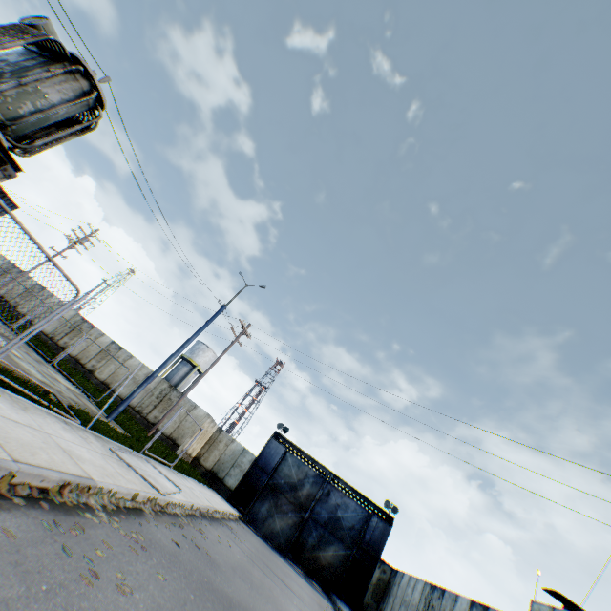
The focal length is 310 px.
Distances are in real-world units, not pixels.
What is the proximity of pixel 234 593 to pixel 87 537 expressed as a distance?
3926 mm

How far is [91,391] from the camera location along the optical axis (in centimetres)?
1788

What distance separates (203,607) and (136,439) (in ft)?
40.0

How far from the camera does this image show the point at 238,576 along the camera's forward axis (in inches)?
298

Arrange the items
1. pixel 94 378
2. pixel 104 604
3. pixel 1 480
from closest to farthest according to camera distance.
pixel 104 604, pixel 1 480, pixel 94 378

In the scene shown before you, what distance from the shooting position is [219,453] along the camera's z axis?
80.9ft

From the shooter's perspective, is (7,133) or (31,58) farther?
(31,58)

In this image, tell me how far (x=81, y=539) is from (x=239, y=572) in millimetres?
5969

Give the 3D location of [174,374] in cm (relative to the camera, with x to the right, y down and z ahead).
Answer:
(-1862, 982, 4334)

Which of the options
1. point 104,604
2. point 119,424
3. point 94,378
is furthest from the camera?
point 94,378

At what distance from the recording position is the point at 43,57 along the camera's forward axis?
26.9ft

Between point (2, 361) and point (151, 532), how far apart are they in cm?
640

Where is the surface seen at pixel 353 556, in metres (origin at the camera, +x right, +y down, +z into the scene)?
(3.37, 17.53, 21.38)

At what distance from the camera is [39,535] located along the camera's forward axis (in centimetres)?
323

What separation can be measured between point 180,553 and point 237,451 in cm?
2039

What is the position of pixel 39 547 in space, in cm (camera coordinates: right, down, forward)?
(-266, 242, 305)

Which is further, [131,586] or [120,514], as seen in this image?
[120,514]

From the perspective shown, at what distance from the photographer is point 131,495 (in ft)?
21.0

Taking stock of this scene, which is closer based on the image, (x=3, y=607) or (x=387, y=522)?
(x=3, y=607)

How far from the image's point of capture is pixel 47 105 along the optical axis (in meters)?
7.81

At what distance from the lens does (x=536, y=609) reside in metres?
19.8

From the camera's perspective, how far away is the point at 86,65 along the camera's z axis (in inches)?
320

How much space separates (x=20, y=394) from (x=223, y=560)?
6.36 m
